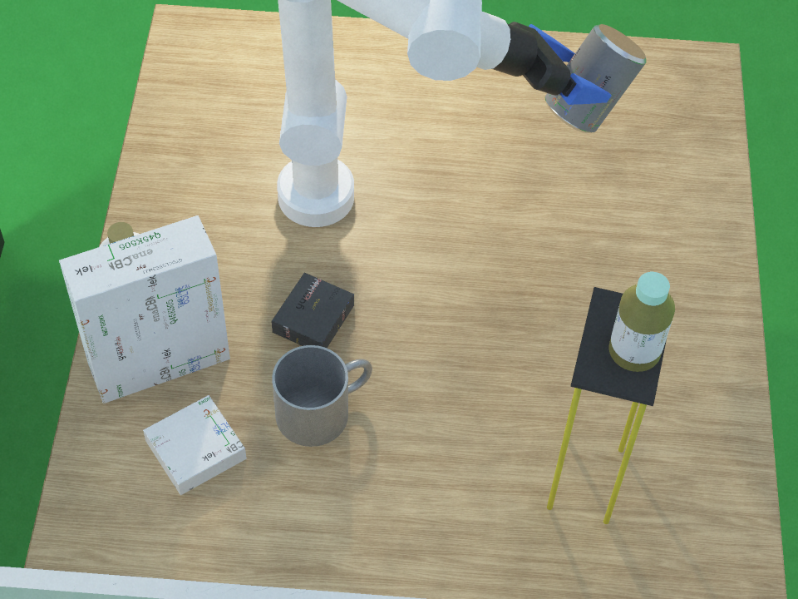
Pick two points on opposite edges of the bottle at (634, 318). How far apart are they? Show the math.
True size: about 5.2 cm
Edge pixels: (616, 313), (669, 328)
Apparent size = sqrt((669 - 616)^2 + (328 - 313)^2) = 55 px
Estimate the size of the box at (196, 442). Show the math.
True size: about 9.0 cm
Edge pixels: (160, 463), (229, 425)
Apparent size = sqrt((229 - 160)^2 + (463 - 425)^2) = 79 px
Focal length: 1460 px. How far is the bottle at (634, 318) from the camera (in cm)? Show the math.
Distance = focal length * true size / apparent size = 1460 * 5.2 / 55 = 138.0 cm
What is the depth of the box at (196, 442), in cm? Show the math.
Distance = focal length * true size / apparent size = 1460 * 9.0 / 79 = 166.3 cm
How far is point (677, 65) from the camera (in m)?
2.092
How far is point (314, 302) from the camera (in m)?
1.811
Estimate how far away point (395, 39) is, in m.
2.108
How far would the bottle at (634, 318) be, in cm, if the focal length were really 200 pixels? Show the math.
Distance = focal length * true size / apparent size = 200 * 5.2 / 55 = 18.9 cm
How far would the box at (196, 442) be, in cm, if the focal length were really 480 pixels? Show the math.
Distance = focal length * true size / apparent size = 480 * 9.0 / 79 = 54.7 cm
